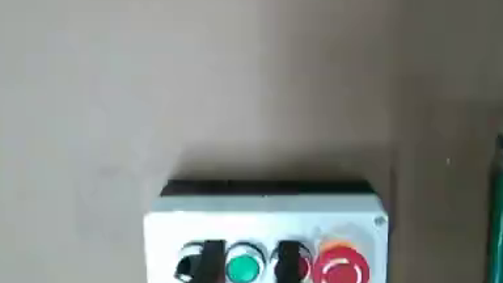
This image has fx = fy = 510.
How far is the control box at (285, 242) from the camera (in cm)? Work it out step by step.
True span ≈ 17.0 cm
Edges: (144, 241), (386, 243)
Span in the image = √((386 − 144)² + (243 − 241)²) = 242 px
Depth = focal length × true span / span in the image = 510 × 17.0 / 242 = 35.8 cm
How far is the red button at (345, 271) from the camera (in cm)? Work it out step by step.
True span ≈ 3.8 cm
Edges: (314, 262), (369, 278)
Span in the image = √((369 − 314)² + (278 − 262)²) = 57 px
Depth = focal length × true span / span in the image = 510 × 3.8 / 57 = 34.0 cm
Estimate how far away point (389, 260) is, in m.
0.431
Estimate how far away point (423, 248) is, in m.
0.429
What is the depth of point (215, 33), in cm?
39.2
